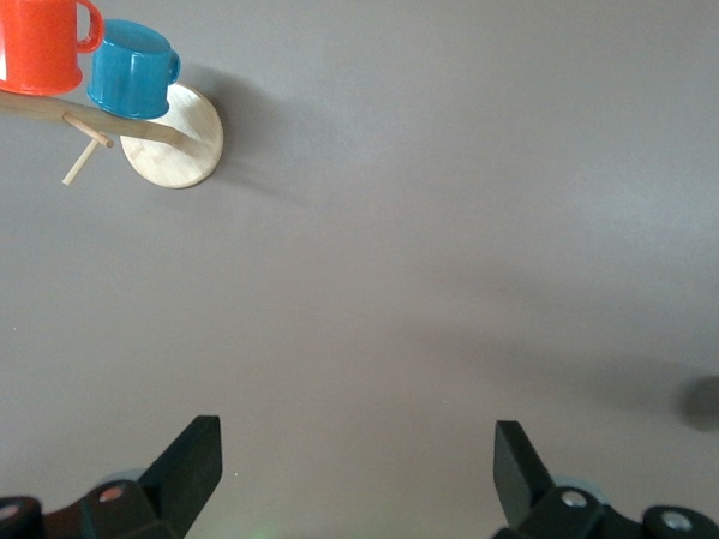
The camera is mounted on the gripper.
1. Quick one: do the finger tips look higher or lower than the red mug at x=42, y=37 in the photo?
Lower.
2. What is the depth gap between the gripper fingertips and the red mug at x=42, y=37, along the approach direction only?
Approximately 0.173 metres.
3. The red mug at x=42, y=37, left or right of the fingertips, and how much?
Left: 0.228 metres.
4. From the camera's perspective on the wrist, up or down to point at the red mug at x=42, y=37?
Up.
